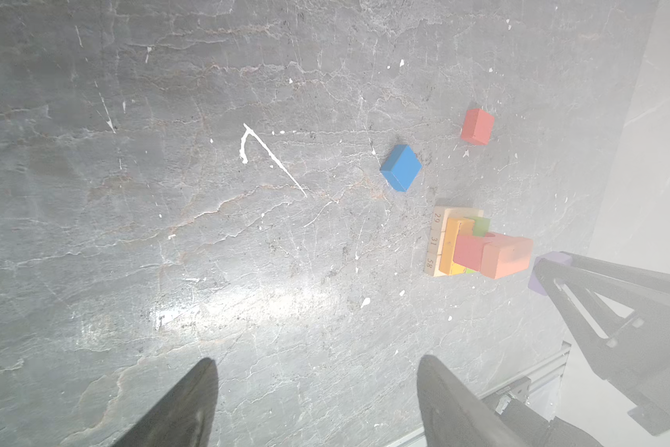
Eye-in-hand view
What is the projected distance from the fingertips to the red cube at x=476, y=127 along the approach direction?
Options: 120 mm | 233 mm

233 mm

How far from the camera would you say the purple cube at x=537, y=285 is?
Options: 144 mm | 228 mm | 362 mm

228 mm

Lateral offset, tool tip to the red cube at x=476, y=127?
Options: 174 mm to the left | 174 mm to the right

174 mm to the right

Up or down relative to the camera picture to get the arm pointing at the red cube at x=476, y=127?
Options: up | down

up

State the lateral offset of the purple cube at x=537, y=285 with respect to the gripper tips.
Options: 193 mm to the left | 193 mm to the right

193 mm to the right

